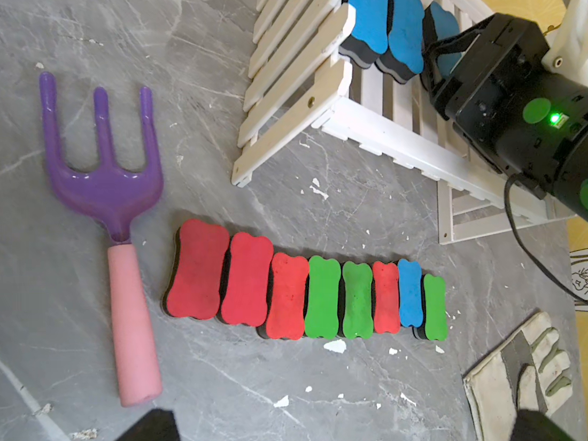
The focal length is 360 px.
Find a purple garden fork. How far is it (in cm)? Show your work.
Pixel: (110, 193)
Edges: (94, 92), (135, 404)
Size in pixels = sqrt((135 - 94)**2 + (404 - 92)**2) = 315 px
Actual size ~ 20.7 cm
Depth = focal length * actual size / size in pixels = 360 * 20.7 / 315 = 23.7 cm
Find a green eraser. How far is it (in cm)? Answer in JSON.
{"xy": [324, 269], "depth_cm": 34.6}
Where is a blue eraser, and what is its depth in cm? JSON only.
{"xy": [409, 269], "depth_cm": 41.5}
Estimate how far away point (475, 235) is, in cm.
44.5
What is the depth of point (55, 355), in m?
0.233
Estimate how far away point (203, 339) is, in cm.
28.8
